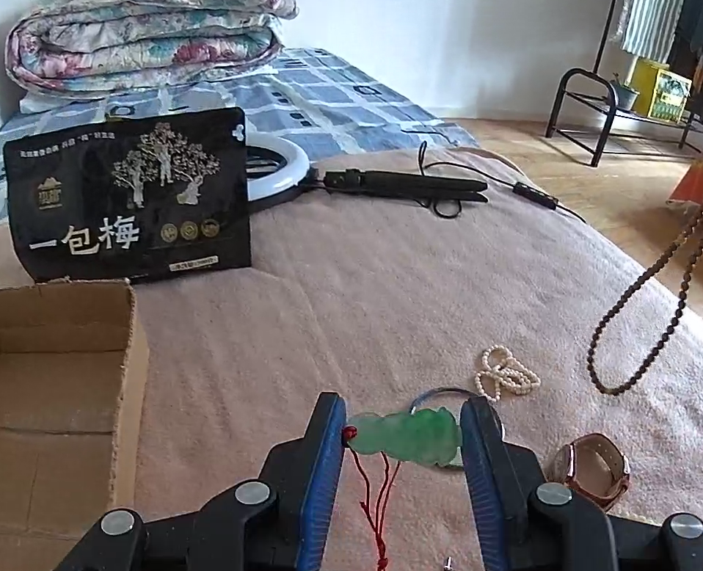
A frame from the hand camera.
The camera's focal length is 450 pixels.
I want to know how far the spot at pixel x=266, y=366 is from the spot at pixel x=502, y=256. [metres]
0.289 m.
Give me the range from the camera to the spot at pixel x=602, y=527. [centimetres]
6.1 cm.
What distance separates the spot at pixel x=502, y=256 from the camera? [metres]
0.483 m.
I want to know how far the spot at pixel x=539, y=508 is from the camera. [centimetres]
6.9 cm.
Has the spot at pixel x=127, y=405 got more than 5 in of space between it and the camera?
Yes.
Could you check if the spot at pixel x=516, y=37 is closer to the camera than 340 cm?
Yes.
